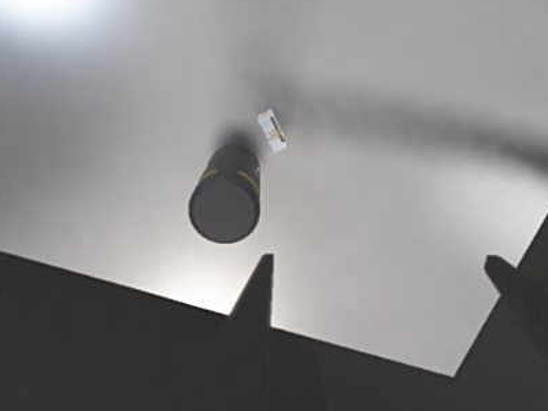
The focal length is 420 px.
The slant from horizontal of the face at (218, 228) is 0°.
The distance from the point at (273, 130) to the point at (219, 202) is 3.9 in.
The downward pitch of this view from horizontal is 71°.
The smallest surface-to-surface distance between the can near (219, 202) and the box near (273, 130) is 0.8 in.
